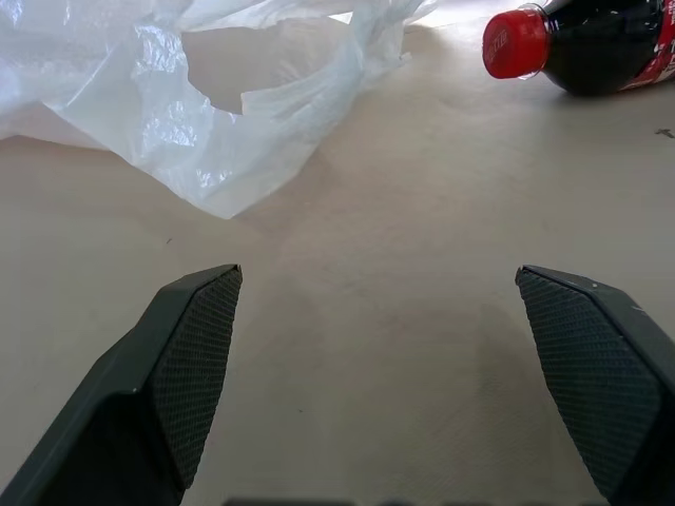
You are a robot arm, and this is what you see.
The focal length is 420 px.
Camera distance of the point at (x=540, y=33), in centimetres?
18.1 cm, roughly.

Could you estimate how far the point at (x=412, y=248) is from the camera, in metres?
Its depth is about 0.136 m.

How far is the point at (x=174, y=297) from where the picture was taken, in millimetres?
75 mm, roughly.

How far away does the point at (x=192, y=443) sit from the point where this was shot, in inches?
Approximately 2.8 in.

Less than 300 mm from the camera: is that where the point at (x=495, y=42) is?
yes

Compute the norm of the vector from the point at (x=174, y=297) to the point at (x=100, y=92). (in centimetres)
Approximately 8.8 cm.

